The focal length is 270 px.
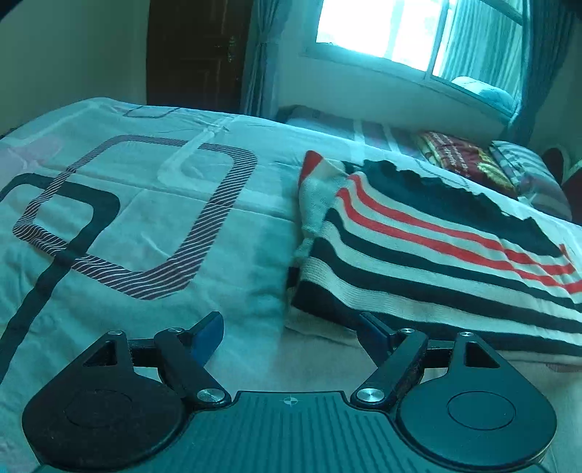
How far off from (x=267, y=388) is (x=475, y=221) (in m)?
0.34

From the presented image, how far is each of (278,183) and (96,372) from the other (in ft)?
0.83

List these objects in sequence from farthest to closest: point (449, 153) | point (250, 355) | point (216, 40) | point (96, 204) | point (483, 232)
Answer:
point (216, 40), point (449, 153), point (483, 232), point (96, 204), point (250, 355)

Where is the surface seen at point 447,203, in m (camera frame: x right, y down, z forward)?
(0.212, -0.070, 0.328)

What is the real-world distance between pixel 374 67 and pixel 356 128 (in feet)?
1.65

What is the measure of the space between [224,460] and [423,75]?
2029 mm

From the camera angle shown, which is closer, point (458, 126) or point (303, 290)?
point (303, 290)

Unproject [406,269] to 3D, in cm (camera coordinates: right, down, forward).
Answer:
(9.1, 1.3, 20.9)

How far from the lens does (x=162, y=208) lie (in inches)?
8.88

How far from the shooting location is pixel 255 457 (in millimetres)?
44

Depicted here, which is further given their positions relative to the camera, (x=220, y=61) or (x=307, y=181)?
(x=220, y=61)

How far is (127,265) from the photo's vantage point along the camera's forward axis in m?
0.18

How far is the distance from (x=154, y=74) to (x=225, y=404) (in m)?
2.29

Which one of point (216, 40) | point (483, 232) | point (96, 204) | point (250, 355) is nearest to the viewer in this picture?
point (250, 355)

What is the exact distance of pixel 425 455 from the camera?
4.2 cm

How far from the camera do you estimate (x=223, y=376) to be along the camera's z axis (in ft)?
0.47

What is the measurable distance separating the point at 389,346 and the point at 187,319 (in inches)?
4.83

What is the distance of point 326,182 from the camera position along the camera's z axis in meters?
0.27

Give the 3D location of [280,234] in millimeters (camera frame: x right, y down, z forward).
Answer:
(-12, -17, 229)

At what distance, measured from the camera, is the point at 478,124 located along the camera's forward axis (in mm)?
1477

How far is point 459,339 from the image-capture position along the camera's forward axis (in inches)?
3.40

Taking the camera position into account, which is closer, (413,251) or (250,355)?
(250,355)

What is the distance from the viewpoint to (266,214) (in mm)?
243
